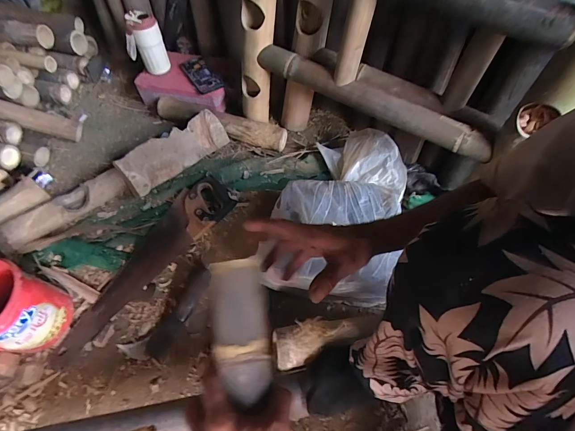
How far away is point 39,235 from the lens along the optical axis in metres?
0.735

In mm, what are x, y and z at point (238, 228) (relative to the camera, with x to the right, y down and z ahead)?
(-120, 32, 783)

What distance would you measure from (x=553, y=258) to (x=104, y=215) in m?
0.851

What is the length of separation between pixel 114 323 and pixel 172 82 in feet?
2.272

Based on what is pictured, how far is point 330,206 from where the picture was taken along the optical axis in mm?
692

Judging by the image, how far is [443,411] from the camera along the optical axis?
1.090 ft

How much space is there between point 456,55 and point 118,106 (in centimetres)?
94.7

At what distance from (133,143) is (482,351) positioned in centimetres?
97.6

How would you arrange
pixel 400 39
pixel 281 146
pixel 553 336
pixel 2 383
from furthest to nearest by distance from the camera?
pixel 281 146 > pixel 400 39 > pixel 2 383 > pixel 553 336

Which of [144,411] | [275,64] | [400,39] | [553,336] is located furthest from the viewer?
[275,64]

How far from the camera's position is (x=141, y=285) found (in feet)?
2.319

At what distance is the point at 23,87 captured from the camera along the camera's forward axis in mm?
860

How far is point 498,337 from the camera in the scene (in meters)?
0.166

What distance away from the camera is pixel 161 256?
748 mm

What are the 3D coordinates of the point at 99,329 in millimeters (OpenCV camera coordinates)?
(-380, 231, 651)

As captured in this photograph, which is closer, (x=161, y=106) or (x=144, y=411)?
(x=144, y=411)

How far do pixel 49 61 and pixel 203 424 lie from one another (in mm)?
1033

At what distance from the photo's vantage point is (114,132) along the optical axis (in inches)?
36.76

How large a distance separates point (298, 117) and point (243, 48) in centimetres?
23.6

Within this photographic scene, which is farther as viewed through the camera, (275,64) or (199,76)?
(199,76)

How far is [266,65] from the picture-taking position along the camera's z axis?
2.729ft

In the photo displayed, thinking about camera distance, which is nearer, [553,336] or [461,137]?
[553,336]

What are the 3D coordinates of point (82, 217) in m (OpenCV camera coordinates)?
(-0.502, 0.005, 0.786)
